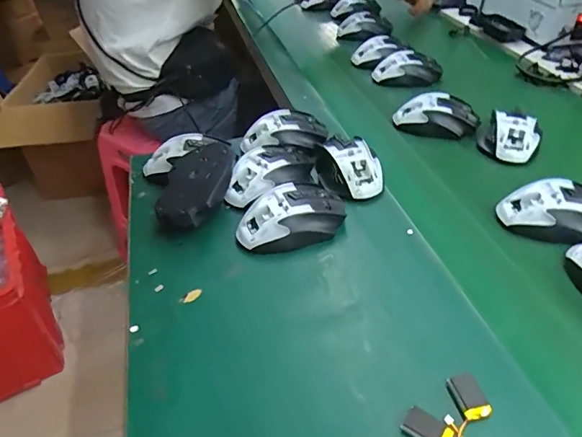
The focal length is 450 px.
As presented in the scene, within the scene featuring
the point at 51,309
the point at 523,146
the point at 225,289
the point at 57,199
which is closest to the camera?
the point at 225,289

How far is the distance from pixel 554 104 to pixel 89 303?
4.620ft

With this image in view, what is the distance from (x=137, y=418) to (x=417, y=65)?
67.6 centimetres

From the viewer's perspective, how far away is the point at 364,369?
360 mm

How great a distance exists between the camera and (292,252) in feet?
1.501

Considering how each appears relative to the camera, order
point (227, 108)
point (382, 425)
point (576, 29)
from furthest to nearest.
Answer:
point (227, 108), point (576, 29), point (382, 425)

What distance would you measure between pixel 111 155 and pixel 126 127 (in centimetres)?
15.3

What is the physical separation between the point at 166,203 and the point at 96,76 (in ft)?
5.254

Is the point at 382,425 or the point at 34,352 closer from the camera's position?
the point at 382,425

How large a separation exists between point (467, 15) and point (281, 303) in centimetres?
92.0

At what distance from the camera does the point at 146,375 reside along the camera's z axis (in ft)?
1.187

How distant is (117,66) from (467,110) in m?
0.794

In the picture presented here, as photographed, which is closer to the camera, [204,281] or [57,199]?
[204,281]

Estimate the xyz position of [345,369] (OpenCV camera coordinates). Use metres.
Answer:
(0.044, 0.122, 0.361)

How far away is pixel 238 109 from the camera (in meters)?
1.133

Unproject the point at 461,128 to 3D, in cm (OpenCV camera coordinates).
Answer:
(23.9, -12.6, 62.7)

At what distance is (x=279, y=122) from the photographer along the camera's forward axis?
0.596 meters

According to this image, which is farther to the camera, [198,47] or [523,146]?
[198,47]

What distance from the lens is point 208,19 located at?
102.4 centimetres

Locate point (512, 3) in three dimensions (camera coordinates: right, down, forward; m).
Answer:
(0.450, -0.435, 0.907)

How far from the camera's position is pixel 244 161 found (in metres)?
0.536

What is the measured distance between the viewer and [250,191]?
51.7 centimetres

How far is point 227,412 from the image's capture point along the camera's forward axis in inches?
13.53
